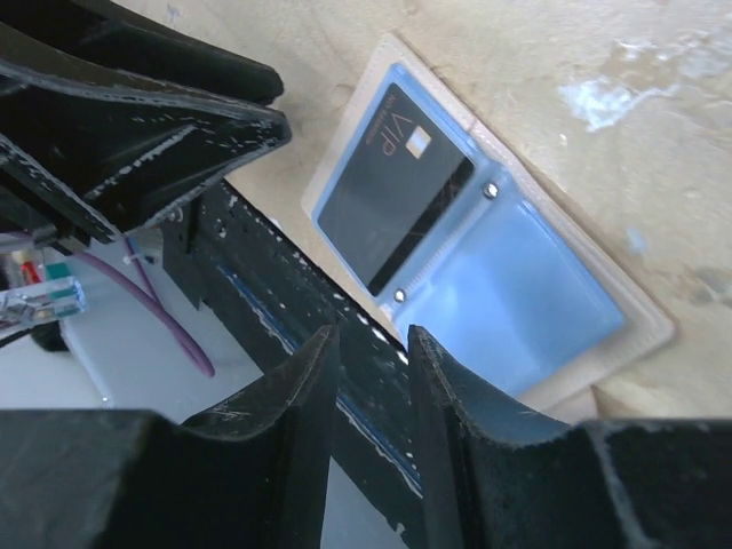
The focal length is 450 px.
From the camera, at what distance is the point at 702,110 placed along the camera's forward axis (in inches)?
4.97

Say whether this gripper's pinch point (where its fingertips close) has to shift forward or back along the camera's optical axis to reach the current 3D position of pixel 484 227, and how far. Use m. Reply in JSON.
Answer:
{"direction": "forward", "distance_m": 0.027}

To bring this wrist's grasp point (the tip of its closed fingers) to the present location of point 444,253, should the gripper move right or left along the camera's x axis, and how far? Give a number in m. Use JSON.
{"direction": "right", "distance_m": 0.031}

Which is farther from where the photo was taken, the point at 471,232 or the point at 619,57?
the point at 471,232

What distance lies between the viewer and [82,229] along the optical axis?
0.562 feet

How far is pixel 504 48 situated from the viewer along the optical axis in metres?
0.159

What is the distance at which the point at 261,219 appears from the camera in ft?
0.954

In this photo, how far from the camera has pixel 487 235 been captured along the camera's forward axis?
0.577 ft

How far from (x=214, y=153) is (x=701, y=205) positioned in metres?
0.169

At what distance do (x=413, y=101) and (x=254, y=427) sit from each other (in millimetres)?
151

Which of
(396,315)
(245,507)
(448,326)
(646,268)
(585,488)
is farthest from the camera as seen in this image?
(396,315)

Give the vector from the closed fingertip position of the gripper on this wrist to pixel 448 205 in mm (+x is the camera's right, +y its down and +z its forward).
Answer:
(31, -49, 33)

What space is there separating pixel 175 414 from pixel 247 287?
0.864 ft

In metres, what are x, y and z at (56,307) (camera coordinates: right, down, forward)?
(-0.446, 0.036, 0.622)

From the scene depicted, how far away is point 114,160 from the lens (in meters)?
0.165

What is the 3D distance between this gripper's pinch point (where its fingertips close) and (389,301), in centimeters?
7.7

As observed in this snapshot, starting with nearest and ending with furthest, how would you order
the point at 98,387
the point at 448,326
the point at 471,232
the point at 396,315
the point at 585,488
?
the point at 585,488 < the point at 471,232 < the point at 448,326 < the point at 396,315 < the point at 98,387

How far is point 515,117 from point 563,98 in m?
0.018

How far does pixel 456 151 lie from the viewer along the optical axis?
0.566ft

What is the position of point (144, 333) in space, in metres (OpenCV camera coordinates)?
(-0.257, 0.058, 0.499)

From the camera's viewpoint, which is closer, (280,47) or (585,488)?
(585,488)

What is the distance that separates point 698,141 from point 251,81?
0.540ft

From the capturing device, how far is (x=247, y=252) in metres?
0.311

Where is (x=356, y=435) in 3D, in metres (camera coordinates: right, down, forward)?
(-0.011, 0.093, 0.272)

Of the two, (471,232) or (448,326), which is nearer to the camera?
(471,232)

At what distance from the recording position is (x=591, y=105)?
0.145m

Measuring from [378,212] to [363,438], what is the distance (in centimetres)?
13.9
